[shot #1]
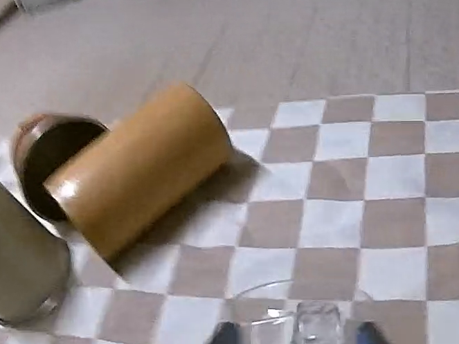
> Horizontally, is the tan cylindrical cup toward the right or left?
Left
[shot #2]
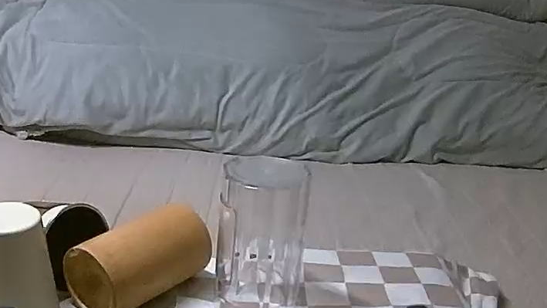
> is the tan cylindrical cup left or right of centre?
Left
